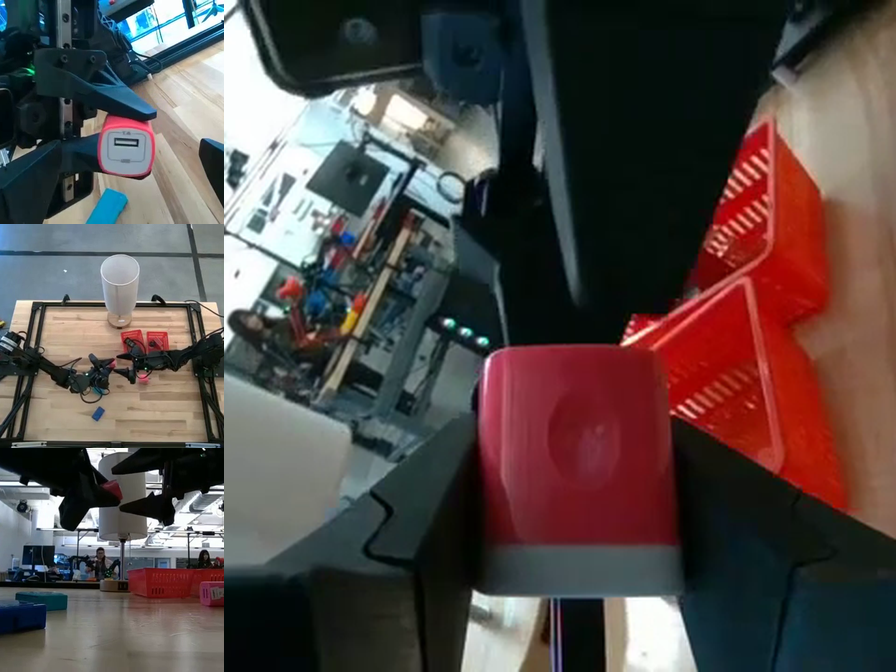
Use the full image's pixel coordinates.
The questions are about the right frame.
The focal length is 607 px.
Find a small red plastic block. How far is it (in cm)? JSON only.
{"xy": [573, 466], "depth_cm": 8.6}
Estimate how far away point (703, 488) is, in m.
0.079
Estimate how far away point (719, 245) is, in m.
0.412
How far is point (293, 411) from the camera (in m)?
0.349
